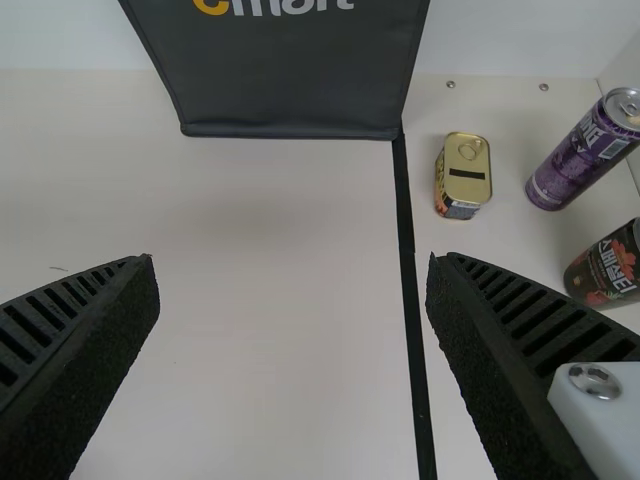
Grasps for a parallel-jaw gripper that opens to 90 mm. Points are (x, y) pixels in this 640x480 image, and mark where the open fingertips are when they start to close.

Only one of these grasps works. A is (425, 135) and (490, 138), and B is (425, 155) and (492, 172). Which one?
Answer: B

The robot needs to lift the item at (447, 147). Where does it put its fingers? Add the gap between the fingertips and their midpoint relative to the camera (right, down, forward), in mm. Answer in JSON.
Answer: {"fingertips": [[427, 184], [489, 205]], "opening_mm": 80, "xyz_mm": [170, -55, 485]}

